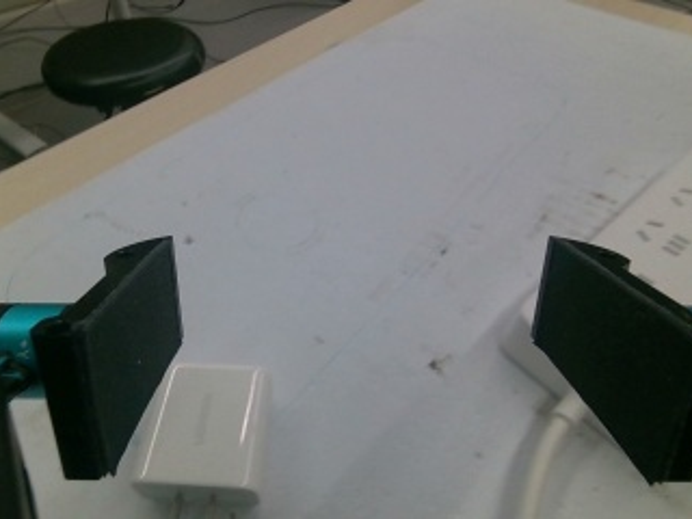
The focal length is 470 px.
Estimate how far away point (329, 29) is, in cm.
46.8
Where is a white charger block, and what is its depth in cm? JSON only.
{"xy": [202, 437], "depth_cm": 17.5}
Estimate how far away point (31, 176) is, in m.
0.320
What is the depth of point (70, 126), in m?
1.407
